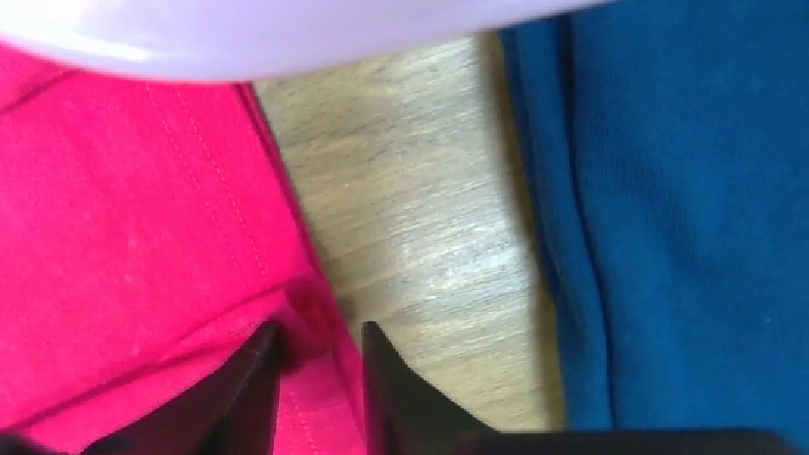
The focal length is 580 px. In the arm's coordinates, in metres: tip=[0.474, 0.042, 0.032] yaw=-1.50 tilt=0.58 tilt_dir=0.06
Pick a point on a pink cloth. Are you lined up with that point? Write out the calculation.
Pink cloth: at (77, 227)
Going straight down, the gripper lands at: (319, 318)
Error right in the picture ≈ -0.062 m
Error up in the picture ≈ 0.027 m
Picture right, in the arm's axes = (cos(yaw), sin(yaw)) = (cos(-1.50), sin(-1.50)) = (0.071, -0.997)
Picture up, in the arm's axes = (-sin(yaw), cos(yaw)) = (0.997, 0.071)
Move = error right · picture right + error up · picture up = -0.062 · (0.071, -0.997) + 0.027 · (0.997, 0.071) = (0.023, 0.064) m
New position = tip + move = (0.474, 0.042) + (0.023, 0.064) = (0.497, 0.106) m
Length of the move = √(0.023² + 0.064²) = 0.068 m
Lined up (within 0.02 m)? 0.068 ≥ 0.02, so no
